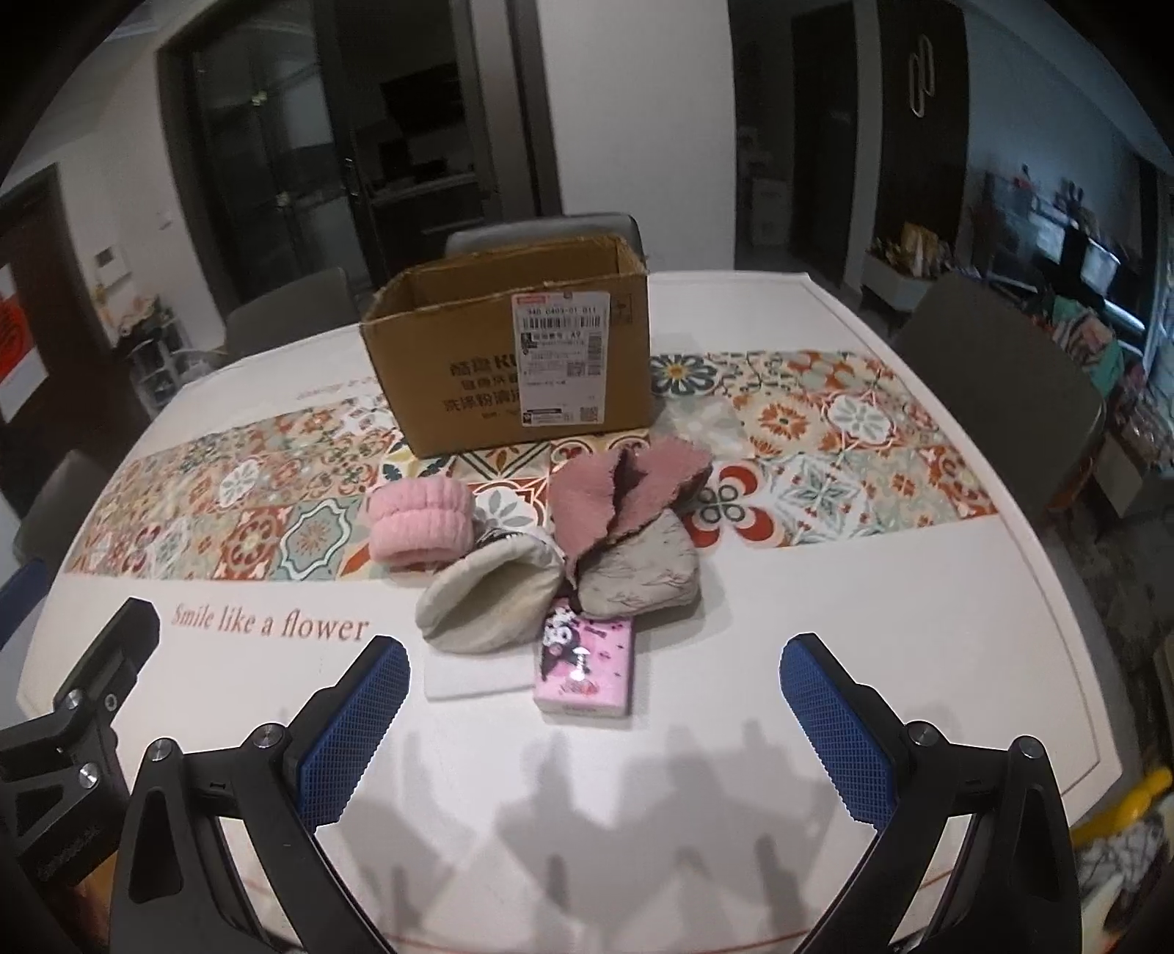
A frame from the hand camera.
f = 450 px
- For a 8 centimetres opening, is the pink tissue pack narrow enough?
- Yes.
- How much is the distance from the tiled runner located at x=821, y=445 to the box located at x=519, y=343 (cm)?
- Approx. 28.2 centimetres.
